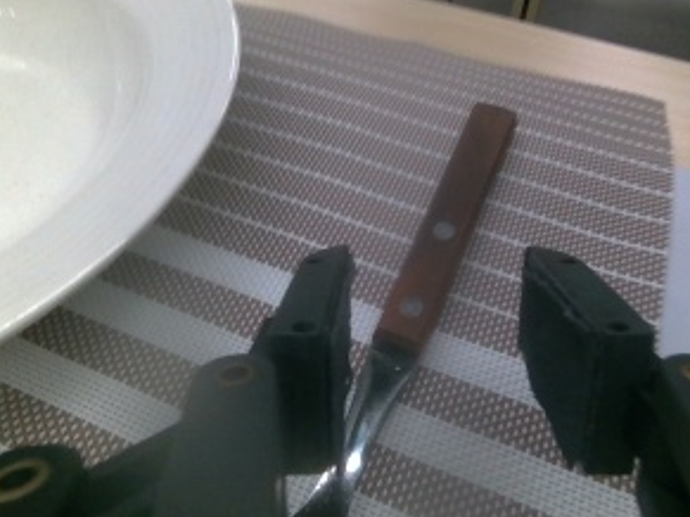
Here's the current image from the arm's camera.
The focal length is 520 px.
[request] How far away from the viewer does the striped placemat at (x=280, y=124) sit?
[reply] about 18.6 cm
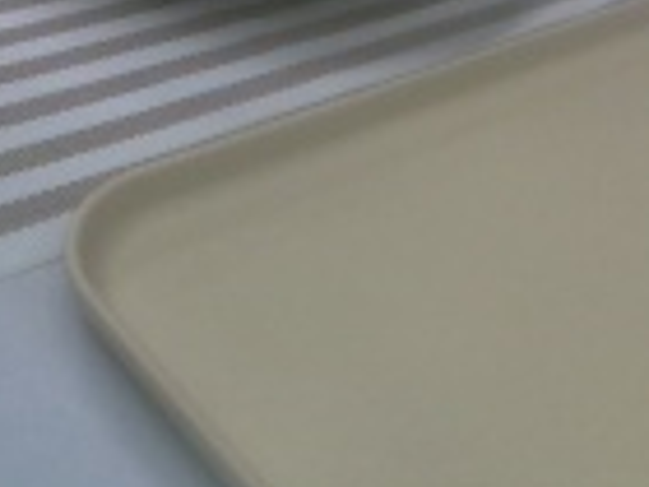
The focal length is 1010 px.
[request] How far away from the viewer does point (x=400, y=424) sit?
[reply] about 21.2 cm
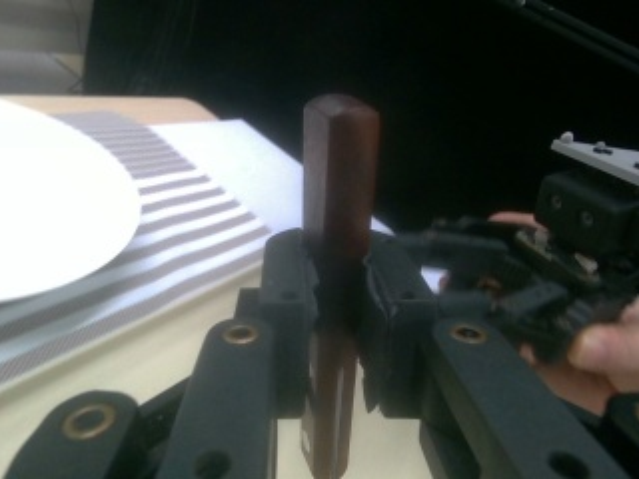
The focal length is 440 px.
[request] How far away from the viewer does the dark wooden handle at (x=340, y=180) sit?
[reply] about 8.3 cm
